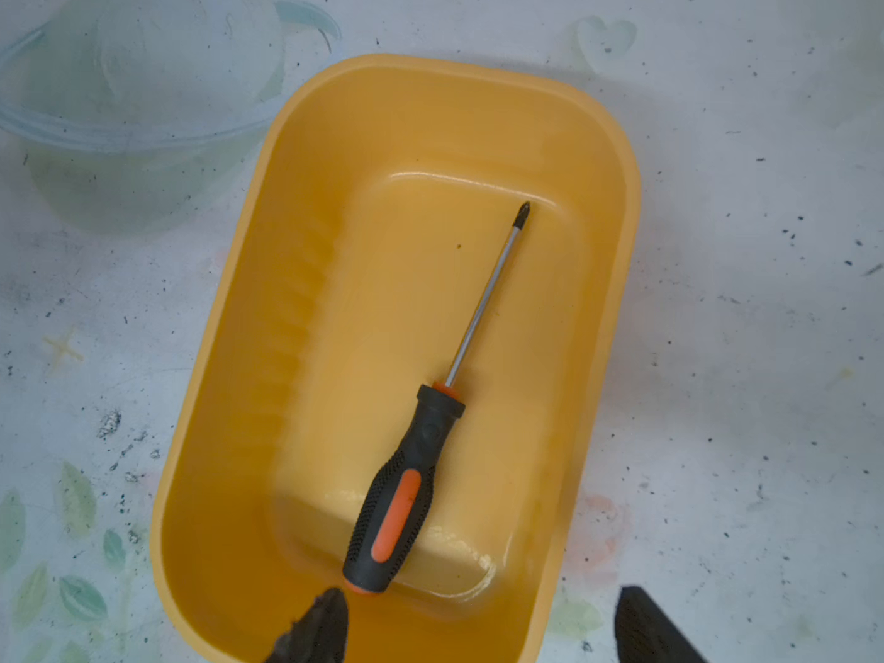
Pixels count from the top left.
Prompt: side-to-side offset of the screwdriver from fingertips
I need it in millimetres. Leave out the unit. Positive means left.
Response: 38

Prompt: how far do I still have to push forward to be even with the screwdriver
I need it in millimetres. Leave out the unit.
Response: 85

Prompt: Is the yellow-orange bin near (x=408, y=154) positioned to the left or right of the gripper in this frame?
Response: left

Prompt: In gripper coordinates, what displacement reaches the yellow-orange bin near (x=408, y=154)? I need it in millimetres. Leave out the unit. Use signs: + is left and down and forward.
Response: [38, -80, 191]

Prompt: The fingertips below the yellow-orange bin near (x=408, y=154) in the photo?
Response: yes

